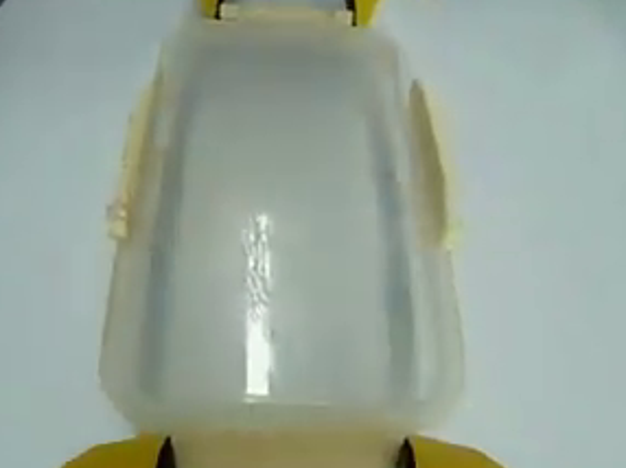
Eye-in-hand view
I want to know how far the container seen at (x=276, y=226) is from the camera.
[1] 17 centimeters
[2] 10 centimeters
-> 1
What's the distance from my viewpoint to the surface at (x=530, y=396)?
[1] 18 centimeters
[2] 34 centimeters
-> 1
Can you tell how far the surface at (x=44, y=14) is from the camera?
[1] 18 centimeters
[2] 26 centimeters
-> 2
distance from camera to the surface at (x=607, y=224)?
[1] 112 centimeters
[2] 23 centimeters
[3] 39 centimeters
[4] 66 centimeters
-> 2
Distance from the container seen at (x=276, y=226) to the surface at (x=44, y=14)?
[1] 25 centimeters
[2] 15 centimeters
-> 1
